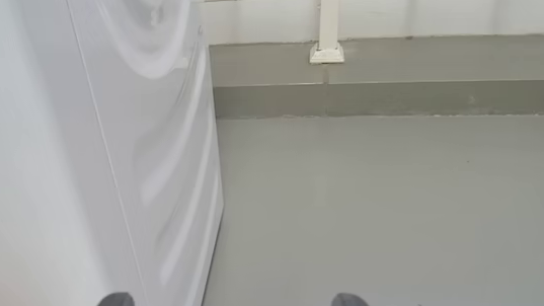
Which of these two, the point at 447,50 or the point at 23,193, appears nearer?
the point at 23,193

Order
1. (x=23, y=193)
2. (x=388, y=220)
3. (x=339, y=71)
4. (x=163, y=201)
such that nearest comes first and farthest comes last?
1. (x=23, y=193)
2. (x=163, y=201)
3. (x=388, y=220)
4. (x=339, y=71)

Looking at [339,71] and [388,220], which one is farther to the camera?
[339,71]

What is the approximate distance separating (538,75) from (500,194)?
28.7 centimetres

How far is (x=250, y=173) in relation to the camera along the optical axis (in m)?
0.854

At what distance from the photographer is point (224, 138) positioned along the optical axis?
3.143 feet

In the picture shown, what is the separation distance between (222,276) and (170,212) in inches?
9.18

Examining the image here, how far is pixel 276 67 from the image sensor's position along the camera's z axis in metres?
0.991

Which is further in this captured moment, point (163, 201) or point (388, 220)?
point (388, 220)

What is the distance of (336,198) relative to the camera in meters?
0.797

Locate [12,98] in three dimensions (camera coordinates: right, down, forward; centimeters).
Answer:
(-12.4, -2.6, 23.0)

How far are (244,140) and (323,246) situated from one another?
32.1cm

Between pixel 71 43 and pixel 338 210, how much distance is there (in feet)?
1.857

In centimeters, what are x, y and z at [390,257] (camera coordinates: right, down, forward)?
(15.7, 14.1, 67.3)

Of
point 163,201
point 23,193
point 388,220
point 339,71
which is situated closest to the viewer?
point 23,193

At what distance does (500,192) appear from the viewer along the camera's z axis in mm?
798

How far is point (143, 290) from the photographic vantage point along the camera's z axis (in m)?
0.358

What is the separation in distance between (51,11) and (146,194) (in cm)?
16.5

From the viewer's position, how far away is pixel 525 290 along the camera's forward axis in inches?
24.34

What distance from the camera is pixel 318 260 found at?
26.49 inches

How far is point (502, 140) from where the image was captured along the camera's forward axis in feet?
3.036

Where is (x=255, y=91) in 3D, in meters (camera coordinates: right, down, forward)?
(-0.033, -0.111, 0.950)

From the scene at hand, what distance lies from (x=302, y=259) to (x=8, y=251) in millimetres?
446
